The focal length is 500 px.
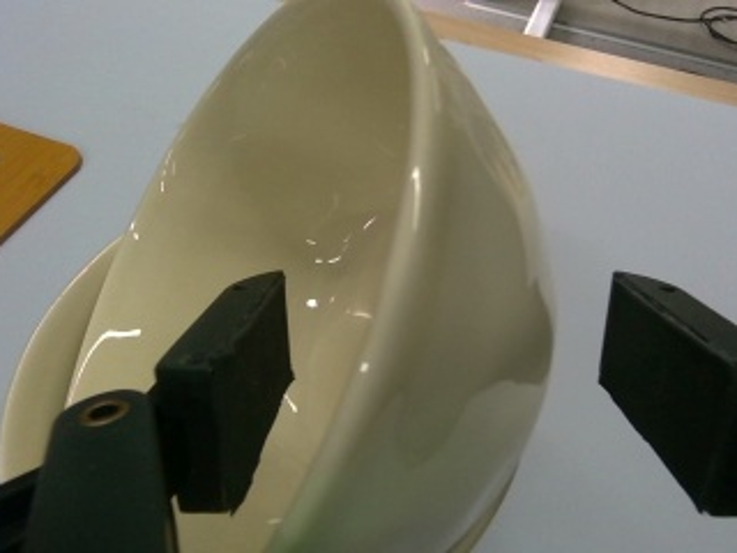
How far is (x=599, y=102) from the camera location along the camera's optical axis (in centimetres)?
31.1

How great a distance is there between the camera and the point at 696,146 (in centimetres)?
28.8

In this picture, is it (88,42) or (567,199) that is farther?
(88,42)

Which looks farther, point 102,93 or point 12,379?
point 102,93

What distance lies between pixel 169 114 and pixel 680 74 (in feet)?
1.21

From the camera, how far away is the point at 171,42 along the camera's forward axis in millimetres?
344

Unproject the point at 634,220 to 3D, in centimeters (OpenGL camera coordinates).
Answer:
(14.1, 3.0, -25.5)

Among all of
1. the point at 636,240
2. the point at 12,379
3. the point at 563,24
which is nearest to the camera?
the point at 12,379

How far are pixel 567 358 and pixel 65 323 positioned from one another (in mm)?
213

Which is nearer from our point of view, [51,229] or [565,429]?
[565,429]

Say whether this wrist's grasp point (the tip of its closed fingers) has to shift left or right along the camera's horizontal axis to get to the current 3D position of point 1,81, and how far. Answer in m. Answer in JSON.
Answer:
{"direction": "left", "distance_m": 0.239}

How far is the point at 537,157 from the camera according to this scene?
281mm

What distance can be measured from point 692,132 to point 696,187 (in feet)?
0.17

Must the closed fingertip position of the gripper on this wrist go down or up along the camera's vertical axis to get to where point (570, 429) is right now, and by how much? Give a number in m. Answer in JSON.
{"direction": "down", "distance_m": 0.055}

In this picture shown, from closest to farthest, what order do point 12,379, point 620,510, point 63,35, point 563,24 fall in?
point 620,510
point 12,379
point 63,35
point 563,24

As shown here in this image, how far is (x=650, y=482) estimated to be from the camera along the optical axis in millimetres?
182

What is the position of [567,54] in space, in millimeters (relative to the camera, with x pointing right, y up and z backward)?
(155, 173, -377)

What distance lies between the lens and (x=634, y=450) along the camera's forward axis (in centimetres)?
18.9

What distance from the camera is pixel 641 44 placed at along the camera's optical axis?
154.2 centimetres

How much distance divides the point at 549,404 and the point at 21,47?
0.39 meters

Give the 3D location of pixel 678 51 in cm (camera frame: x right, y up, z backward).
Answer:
(99.2, 72.0, -152.5)

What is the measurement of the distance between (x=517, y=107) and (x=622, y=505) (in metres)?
0.23

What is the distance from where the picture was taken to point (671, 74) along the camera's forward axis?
0.37 meters

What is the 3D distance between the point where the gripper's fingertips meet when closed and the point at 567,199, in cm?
18.3

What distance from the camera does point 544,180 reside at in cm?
27.1

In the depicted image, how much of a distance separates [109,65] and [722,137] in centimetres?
38.7

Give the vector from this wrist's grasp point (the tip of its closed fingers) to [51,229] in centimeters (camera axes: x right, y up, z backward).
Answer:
(-16.9, 2.9, -14.0)
